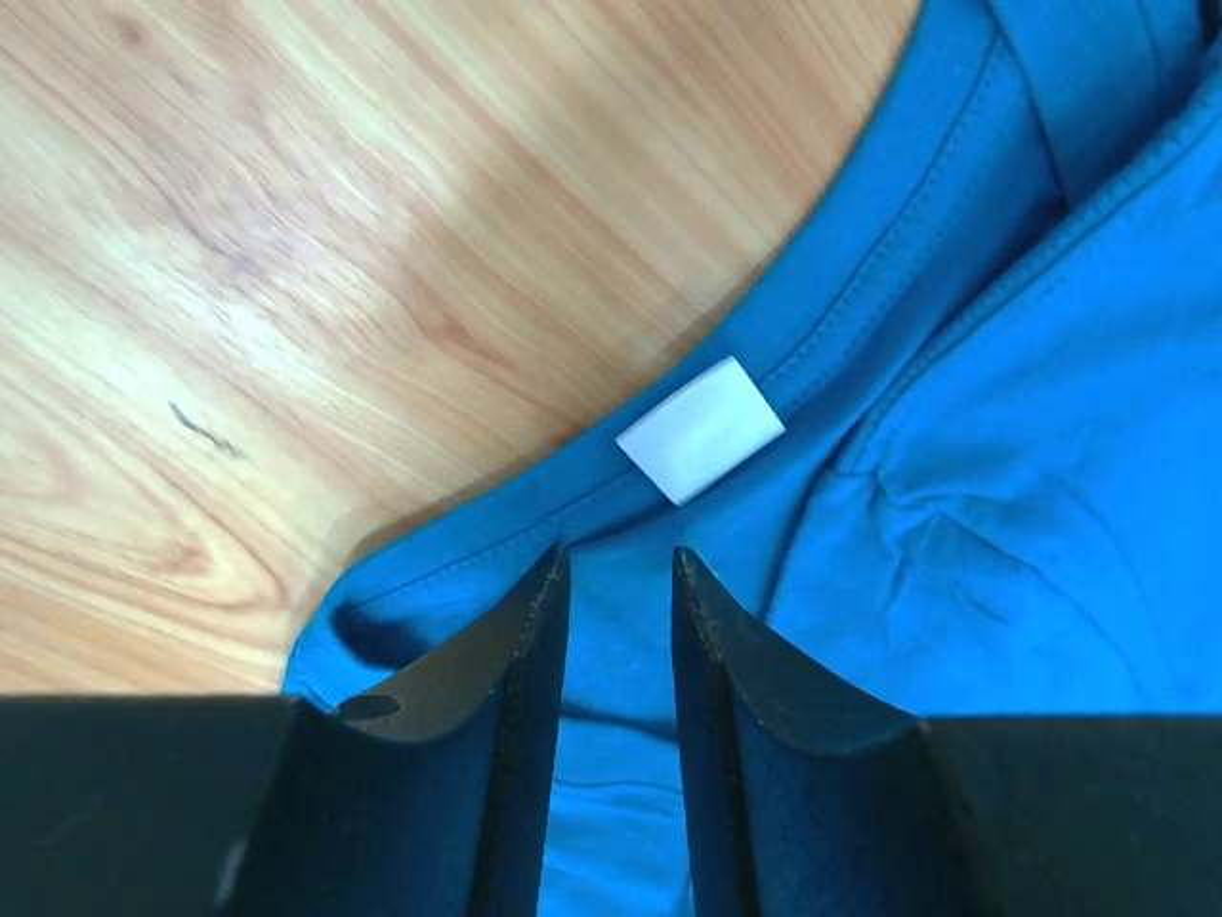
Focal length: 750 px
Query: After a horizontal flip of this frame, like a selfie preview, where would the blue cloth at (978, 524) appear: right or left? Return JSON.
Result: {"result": "left"}
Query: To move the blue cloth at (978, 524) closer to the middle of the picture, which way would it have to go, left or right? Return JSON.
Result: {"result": "left"}
